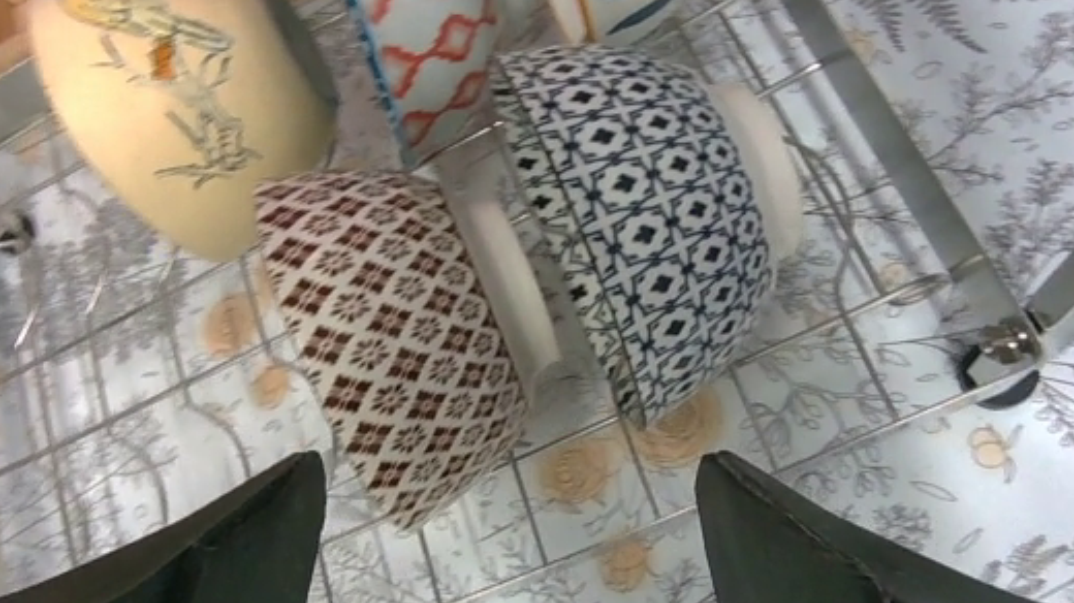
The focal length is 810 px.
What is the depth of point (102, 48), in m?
0.241
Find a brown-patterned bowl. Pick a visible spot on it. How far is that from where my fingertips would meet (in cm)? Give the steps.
Where the fingertips would meet: pixel (509, 455), depth ≈ 14.9 cm
Brown-patterned bowl: pixel (393, 335), depth ≈ 19.7 cm
Ahead = object depth − fingertip depth = 19.7 − 14.9 = 4.8 cm
Right of the fingertips ≈ -2.8 cm
Down from the fingertips ≈ -2.3 cm
Distance = √(ahead² + right² + down²) = √(4.8² + (-2.8)² + (-2.3)²) = 6.0 cm
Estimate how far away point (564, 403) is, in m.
0.315
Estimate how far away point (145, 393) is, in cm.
37.8
